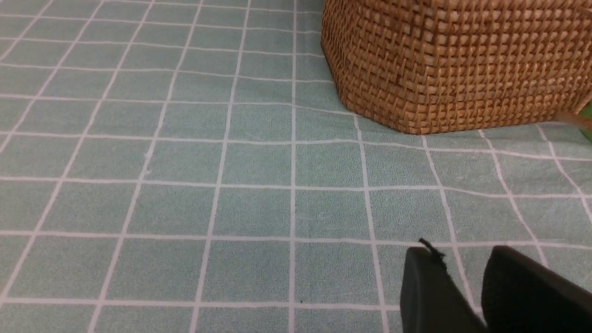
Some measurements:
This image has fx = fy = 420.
How far away does the spot at pixel (462, 34) sit from the point where this was shot (inches)?
10.3
What's the range from the camera to the spot at pixel (127, 282) (inches)?
8.7
closest to cam between the spot at pixel (199, 163) and the spot at pixel (379, 298)?
spot at pixel (379, 298)
Tell me the distance from the camera to the spot at pixel (326, 126). Measure in inches.
12.4
farther from camera: the spot at pixel (41, 95) or the spot at pixel (105, 305)?
spot at pixel (41, 95)
Please estimate how far the spot at pixel (326, 126) lies from the spot at pixel (105, 305). Measure in inches.
7.4
